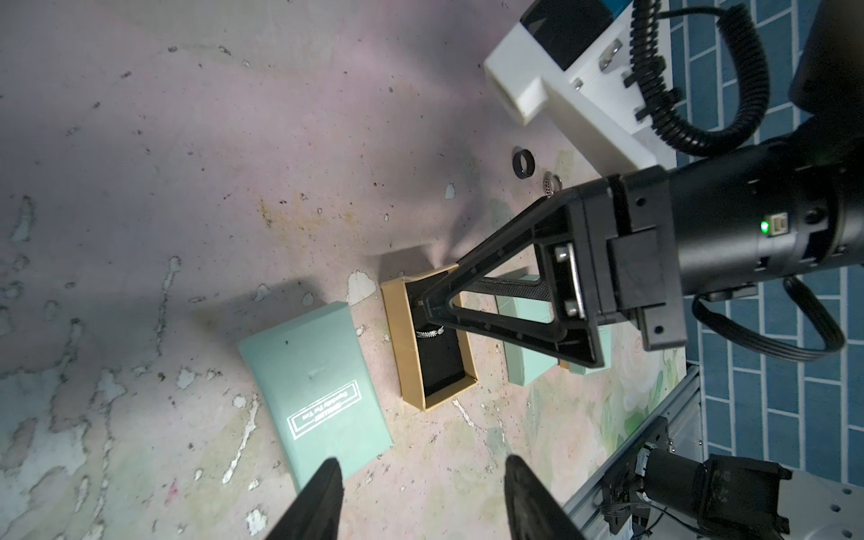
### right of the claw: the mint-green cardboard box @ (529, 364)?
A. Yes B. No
A. Yes

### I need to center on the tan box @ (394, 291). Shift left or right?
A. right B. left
B. left

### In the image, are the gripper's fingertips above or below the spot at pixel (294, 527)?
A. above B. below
A. above

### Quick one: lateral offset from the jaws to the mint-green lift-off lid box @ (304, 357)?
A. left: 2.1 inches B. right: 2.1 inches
A. left: 2.1 inches

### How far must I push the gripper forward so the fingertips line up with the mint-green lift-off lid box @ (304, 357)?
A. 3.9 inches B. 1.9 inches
B. 1.9 inches

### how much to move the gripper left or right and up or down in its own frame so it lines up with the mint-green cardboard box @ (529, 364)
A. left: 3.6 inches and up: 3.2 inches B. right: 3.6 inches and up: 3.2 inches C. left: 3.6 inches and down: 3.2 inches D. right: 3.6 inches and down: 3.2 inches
D. right: 3.6 inches and down: 3.2 inches

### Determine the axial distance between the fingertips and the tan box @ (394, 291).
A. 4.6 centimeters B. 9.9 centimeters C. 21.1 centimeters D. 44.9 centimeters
B. 9.9 centimeters

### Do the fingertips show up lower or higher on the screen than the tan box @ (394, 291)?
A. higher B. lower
B. lower

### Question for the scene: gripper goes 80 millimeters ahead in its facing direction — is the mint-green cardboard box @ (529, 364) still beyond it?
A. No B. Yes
B. Yes

